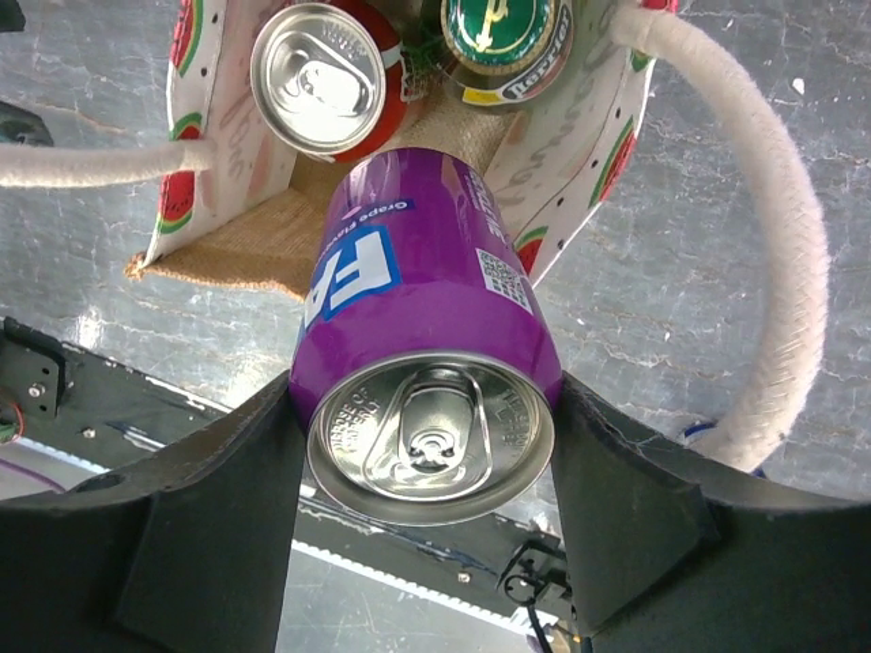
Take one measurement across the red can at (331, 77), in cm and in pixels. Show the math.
True span ≈ 6.2 cm
Opposite edges: (271, 127), (392, 29)
Span in the image = √((392 − 271)² + (127 − 29)²) = 156 px
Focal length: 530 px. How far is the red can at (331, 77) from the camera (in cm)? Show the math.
Distance from the camera = focal length × true span ÷ span in the image = 530 × 6.2 ÷ 156 = 21.1 cm
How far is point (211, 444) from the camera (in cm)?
9.3
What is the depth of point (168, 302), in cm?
39.3
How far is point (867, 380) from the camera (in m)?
0.360
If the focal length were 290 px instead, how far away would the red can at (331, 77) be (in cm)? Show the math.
Distance from the camera = focal length × true span ÷ span in the image = 290 × 6.2 ÷ 156 = 11.5 cm
